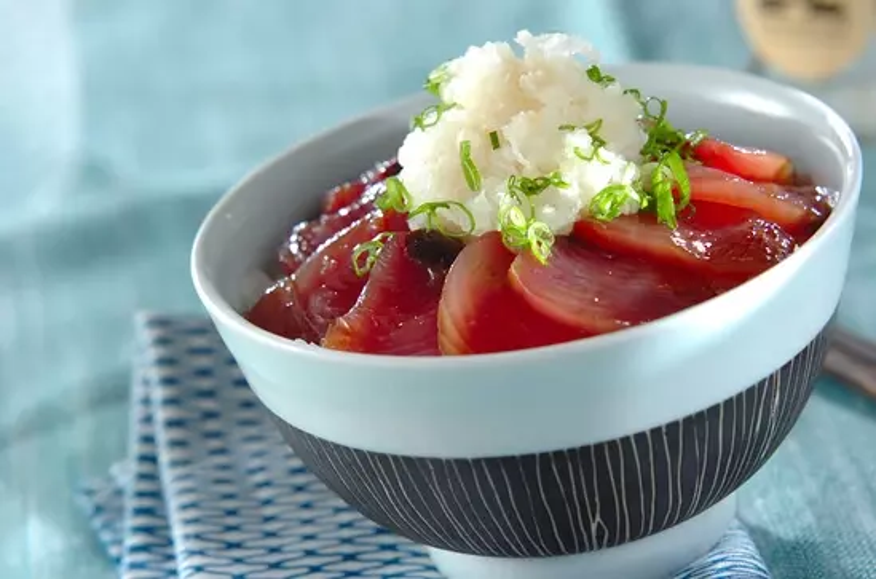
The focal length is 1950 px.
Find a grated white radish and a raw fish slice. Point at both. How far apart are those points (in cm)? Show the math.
Grated white radish: pixel (524, 133), depth ≈ 39.9 cm
Raw fish slice: pixel (696, 240), depth ≈ 38.9 cm
Gap across the image ≈ 4.0 cm
Depth gap = 39.9 - 38.9 = 1.0 cm
Straight-line distance = sqrt(gap across the image^2 + depth gap^2) = sqrt(4.0^2 + 1.0^2) = 4.1 cm
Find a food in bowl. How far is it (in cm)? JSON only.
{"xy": [535, 219], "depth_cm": 38.6}
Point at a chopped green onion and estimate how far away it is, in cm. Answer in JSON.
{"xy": [664, 195], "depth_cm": 39.1}
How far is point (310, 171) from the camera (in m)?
0.47
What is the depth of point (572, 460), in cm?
37.0
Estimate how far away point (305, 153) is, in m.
0.48
